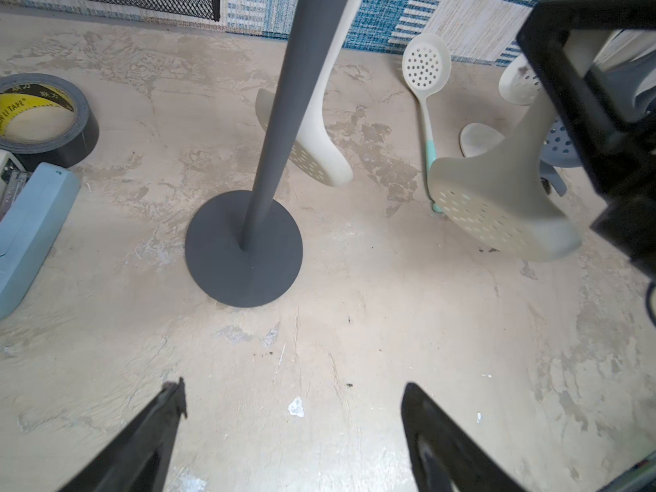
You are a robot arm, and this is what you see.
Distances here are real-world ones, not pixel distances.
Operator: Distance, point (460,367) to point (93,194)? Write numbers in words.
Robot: Nineteen inches
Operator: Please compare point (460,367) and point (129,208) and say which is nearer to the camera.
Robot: Point (129,208)
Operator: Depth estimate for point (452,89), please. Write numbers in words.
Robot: Twenty-four inches
